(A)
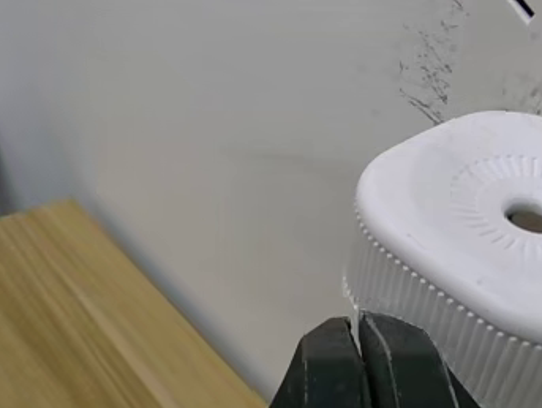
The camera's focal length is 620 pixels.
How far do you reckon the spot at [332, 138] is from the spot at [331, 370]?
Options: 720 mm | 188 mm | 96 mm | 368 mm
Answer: 188 mm
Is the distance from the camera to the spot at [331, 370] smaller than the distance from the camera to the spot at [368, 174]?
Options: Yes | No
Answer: Yes
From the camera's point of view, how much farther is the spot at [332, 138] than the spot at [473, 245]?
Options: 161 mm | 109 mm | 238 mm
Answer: 161 mm
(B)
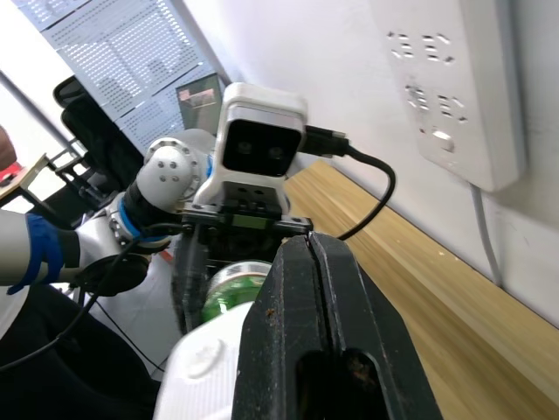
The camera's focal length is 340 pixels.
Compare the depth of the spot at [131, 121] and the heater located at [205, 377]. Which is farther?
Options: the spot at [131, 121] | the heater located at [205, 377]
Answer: the spot at [131, 121]
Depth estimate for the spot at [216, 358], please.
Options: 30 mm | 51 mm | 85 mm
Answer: 85 mm
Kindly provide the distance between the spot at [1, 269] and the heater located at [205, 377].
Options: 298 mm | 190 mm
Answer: 298 mm
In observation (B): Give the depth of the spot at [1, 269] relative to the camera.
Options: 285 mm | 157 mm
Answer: 285 mm
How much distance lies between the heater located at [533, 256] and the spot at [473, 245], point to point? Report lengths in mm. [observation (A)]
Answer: 9 mm
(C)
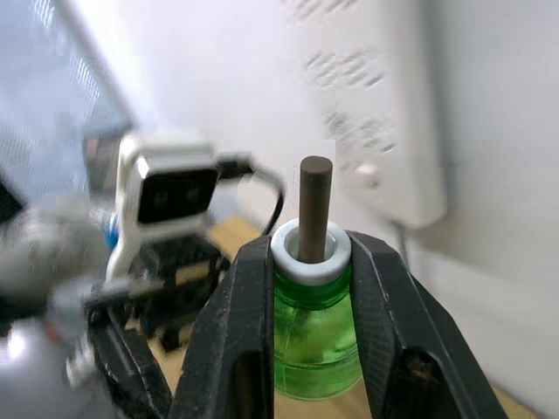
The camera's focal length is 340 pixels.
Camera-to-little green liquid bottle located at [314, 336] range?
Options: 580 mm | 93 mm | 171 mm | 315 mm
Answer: 93 mm
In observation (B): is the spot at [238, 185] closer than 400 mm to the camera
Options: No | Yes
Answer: Yes
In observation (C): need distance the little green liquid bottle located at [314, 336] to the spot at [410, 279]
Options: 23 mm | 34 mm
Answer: 34 mm
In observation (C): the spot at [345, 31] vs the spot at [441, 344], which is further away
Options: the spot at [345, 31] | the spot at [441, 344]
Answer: the spot at [345, 31]
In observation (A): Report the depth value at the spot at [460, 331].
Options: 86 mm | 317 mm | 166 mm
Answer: 86 mm
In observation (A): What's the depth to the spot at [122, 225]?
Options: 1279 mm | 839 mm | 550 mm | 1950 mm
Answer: 550 mm
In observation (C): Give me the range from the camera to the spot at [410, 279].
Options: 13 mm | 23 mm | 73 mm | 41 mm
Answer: 73 mm
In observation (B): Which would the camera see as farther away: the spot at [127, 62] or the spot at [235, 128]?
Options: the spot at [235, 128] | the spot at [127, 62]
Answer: the spot at [127, 62]
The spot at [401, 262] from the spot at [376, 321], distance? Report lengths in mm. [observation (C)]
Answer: 16 mm
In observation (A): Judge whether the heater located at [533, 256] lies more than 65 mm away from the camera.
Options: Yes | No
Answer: Yes
